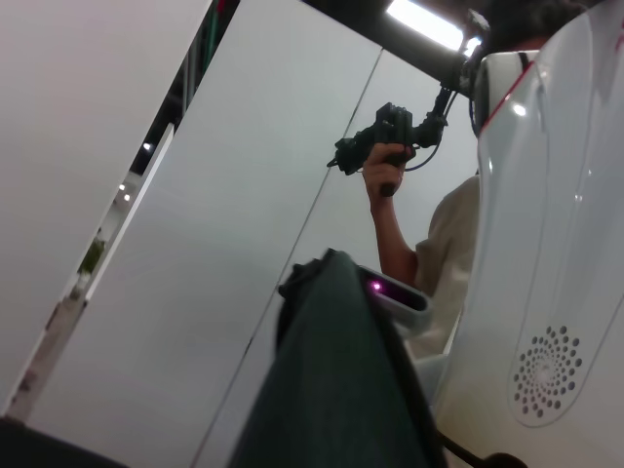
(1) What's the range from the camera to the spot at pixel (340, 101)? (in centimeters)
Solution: roughly 168.2 cm
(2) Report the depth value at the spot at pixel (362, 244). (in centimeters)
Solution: roughly 172.2 cm
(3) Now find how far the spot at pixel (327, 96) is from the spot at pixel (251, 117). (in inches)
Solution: roughly 9.0 in
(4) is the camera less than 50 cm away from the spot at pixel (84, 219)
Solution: no
